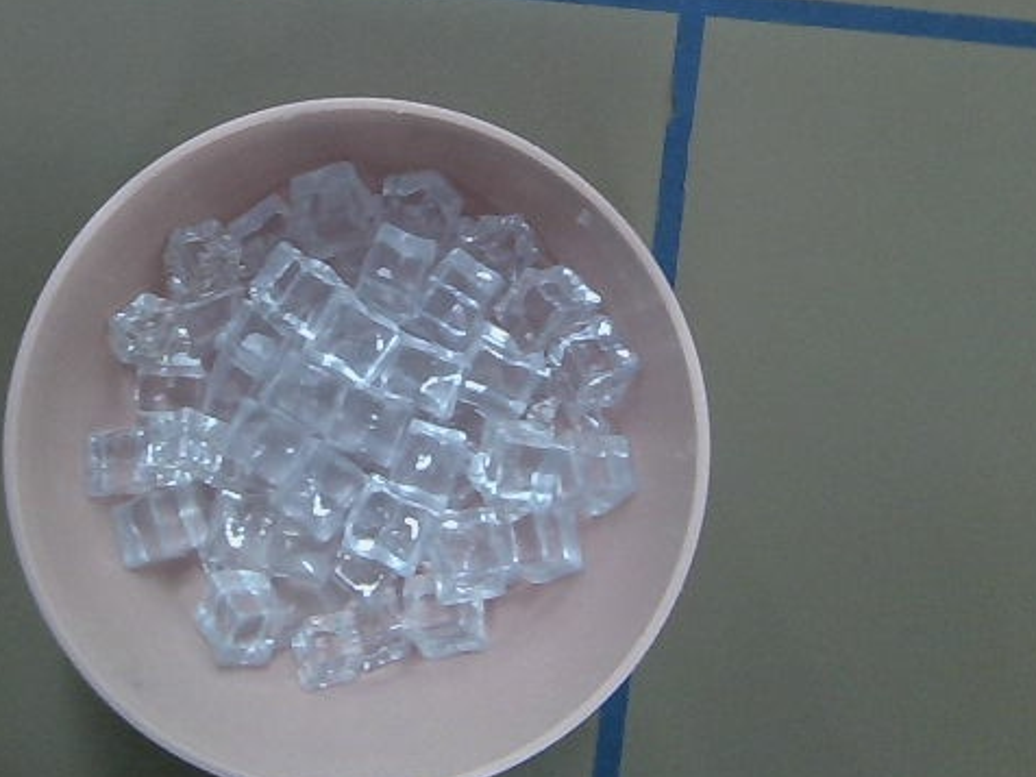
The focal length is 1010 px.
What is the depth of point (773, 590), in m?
0.382
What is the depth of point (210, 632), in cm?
33.4
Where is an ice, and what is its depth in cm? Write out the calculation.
Pixel: (236, 614)
Edge pixels: (237, 571), (237, 664)
Apparent span = 664 − 571 = 93 px
Physical span ≈ 3.0 cm
Depth = focal length × physical span ÷ apparent span = 1010 × 3.0 ÷ 93 = 32.6 cm
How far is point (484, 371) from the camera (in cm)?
32.8
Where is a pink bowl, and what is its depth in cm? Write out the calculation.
Pixel: (421, 728)
Edge pixels: (5, 449), (708, 449)
Apparent span = 708 − 5 = 703 px
Physical span ≈ 20.1 cm
Depth = focal length × physical span ÷ apparent span = 1010 × 20.1 ÷ 703 = 28.9 cm
